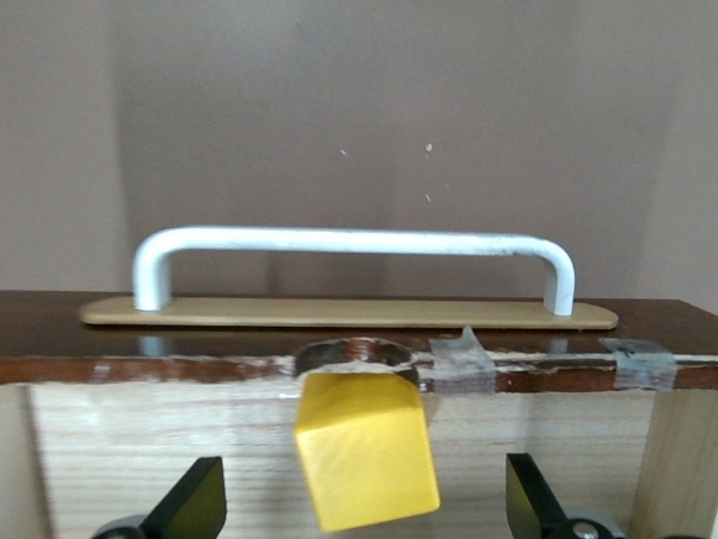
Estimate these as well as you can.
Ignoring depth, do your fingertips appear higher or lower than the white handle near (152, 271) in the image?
Lower.
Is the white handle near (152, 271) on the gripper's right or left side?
Left.
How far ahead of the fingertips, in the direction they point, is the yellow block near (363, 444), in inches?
0.3 in forward.
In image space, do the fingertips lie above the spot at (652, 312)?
No.
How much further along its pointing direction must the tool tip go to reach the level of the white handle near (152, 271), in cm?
1.4 cm.
